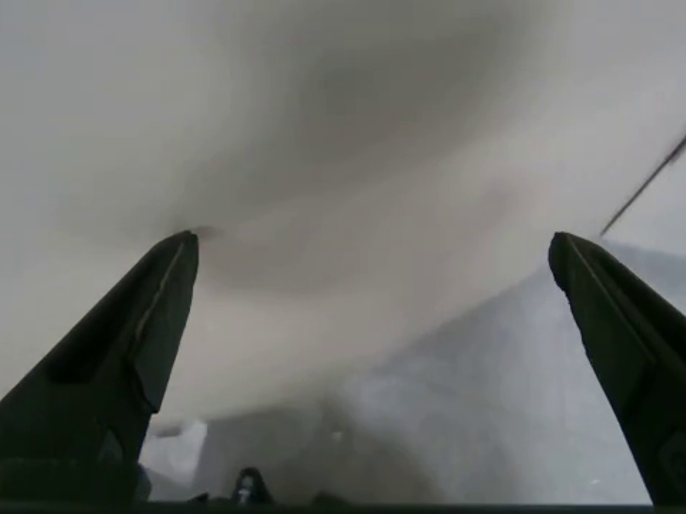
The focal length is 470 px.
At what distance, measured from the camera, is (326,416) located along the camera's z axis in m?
0.71

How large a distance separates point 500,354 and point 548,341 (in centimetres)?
6.5

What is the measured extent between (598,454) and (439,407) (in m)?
0.21

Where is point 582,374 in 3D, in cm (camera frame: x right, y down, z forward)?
(31.9, 15.8, 62.5)

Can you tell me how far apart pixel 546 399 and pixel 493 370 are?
0.07 m

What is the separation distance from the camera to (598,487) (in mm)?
594

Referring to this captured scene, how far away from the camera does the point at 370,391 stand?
69.8cm

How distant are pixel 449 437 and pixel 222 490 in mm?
368

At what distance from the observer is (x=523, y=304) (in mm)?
661

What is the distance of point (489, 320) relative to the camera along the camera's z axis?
671 mm

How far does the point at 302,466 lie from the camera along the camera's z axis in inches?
27.74

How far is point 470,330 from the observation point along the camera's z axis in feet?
2.22

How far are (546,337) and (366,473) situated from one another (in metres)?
0.32

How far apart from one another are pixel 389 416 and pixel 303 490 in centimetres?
17.1

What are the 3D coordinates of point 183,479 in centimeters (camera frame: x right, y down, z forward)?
(-26.0, 36.2, 76.0)

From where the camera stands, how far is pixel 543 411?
2.053 feet

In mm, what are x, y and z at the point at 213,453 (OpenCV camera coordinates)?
(-209, 318, 755)

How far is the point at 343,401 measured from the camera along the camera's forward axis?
707 millimetres
